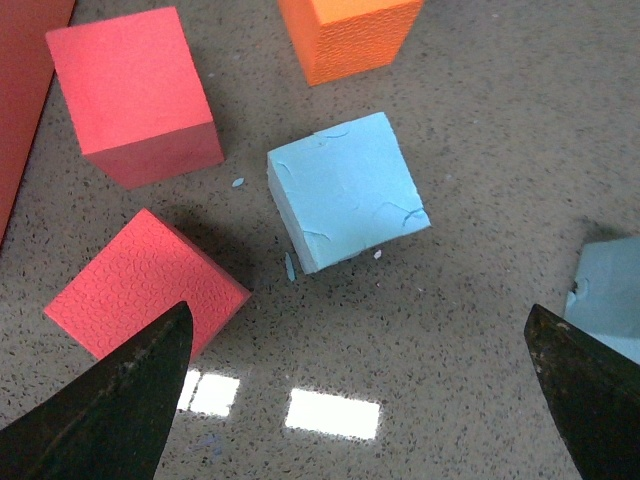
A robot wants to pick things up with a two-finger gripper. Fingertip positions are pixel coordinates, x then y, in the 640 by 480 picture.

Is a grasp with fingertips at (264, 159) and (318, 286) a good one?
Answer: Yes

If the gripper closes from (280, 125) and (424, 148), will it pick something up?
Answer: No

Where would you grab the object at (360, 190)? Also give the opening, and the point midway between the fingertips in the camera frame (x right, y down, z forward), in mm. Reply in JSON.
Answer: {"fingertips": [[311, 129], [382, 273]], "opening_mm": 87, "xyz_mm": [15, -24, 216]}

